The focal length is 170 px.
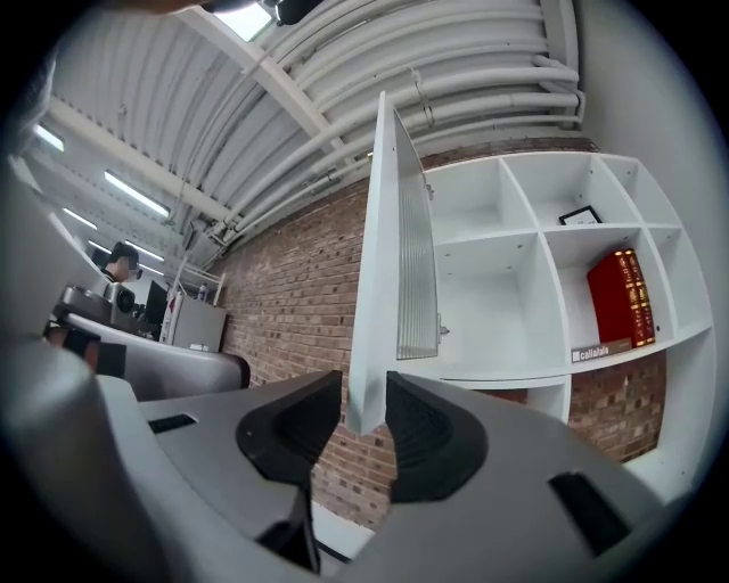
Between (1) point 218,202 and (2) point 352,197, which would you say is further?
(1) point 218,202

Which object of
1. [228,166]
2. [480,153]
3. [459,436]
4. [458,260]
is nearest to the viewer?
[459,436]

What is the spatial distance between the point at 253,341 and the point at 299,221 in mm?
1144

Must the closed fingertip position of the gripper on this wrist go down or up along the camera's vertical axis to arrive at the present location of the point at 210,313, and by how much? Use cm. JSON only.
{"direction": "down", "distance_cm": 21.3}

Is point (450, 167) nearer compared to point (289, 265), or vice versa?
point (450, 167)

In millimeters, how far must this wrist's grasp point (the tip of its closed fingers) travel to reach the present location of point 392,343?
39

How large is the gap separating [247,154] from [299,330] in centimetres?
185.9

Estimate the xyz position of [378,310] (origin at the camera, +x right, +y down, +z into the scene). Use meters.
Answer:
(0.010, 0.016, 0.122)

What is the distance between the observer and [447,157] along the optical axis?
2.935ft

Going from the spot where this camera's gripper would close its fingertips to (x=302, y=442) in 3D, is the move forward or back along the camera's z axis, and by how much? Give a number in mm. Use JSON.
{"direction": "back", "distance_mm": 46}

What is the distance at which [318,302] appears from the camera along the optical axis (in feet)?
3.29

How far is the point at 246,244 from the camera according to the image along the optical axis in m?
2.16

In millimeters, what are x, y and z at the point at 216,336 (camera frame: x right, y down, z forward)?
(-1598, 517, 1484)

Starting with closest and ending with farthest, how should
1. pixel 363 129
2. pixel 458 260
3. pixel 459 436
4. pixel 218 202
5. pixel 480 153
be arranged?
pixel 459 436 → pixel 458 260 → pixel 480 153 → pixel 363 129 → pixel 218 202

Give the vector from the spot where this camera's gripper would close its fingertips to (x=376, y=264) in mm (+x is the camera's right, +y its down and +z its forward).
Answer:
(15, -71, 19)

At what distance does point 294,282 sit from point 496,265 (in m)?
1.18

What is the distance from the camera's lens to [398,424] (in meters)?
0.09

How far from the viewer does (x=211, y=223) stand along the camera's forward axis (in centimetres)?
227.7

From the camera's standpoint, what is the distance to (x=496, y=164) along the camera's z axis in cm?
41.9

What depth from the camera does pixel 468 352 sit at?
495 mm

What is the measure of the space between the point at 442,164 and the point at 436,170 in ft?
1.94

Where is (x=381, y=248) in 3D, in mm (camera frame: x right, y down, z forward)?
(13, -31, 132)

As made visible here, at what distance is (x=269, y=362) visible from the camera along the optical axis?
41.95 inches

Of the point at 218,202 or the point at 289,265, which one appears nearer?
the point at 289,265

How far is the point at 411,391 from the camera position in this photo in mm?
78

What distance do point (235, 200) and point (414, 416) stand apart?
291.2cm

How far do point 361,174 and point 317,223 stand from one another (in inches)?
20.97
